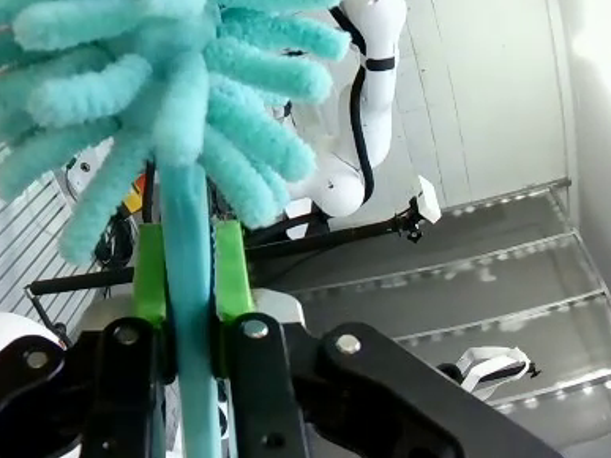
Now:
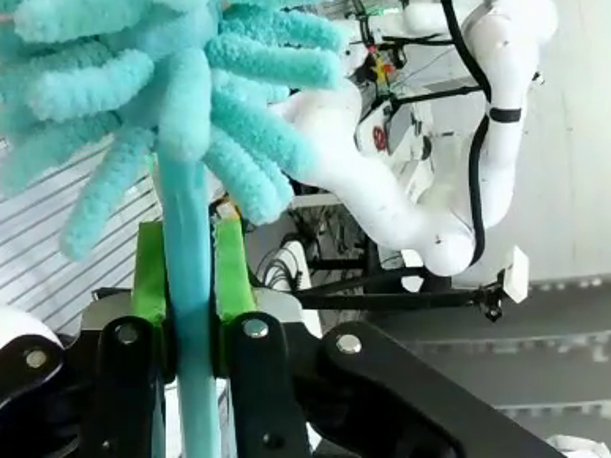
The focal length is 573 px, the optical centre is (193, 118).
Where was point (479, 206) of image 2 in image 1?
[364, 149]
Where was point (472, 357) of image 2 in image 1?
[364, 295]
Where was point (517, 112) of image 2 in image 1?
[391, 61]
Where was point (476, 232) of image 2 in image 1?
[364, 173]
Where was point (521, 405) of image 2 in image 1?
[421, 332]
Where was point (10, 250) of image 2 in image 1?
out of view
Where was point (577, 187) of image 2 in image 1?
[436, 123]
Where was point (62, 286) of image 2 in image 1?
out of view
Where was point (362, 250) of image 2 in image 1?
hidden
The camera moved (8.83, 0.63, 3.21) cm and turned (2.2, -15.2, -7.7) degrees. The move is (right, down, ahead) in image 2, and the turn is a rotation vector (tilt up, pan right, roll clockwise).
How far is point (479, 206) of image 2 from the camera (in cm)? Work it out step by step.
Match in image 1: (364, 149)
Lens distortion: too large to triangulate
Depth by eye ≈ 93.8 cm
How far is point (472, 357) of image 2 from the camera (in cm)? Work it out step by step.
Match in image 1: (364, 295)
Lens distortion: too large to triangulate
Depth by eye ≈ 309.5 cm
